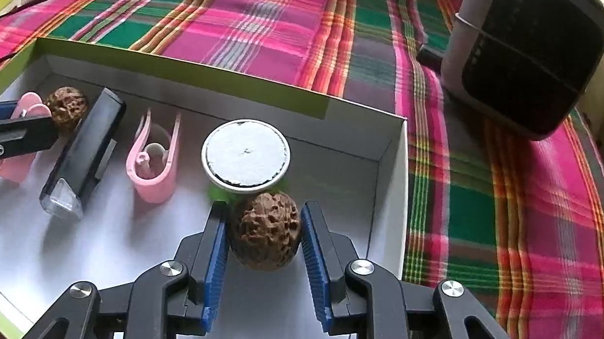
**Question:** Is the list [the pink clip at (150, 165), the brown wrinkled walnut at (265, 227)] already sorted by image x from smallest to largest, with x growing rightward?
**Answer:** yes

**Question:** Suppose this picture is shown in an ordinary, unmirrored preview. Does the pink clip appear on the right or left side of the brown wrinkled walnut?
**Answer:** left

